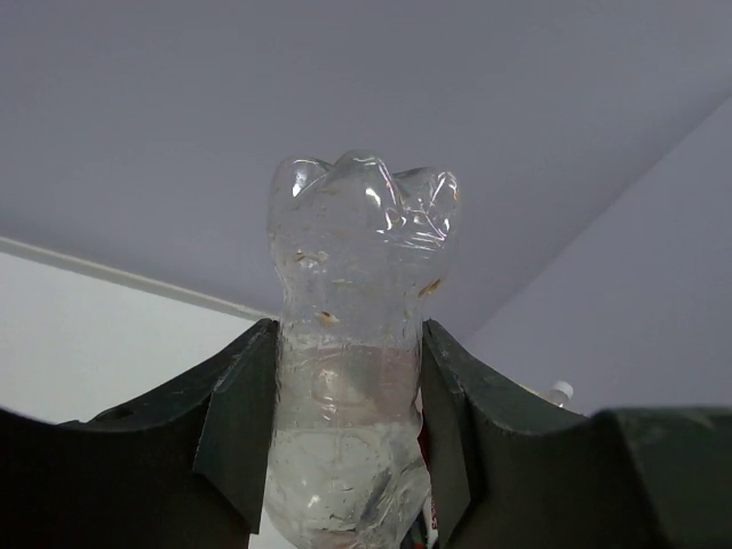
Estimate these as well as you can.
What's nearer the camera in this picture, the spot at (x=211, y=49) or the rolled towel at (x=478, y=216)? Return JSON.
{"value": null}
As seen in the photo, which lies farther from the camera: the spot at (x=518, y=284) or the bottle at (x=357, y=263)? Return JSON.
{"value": "spot at (x=518, y=284)"}
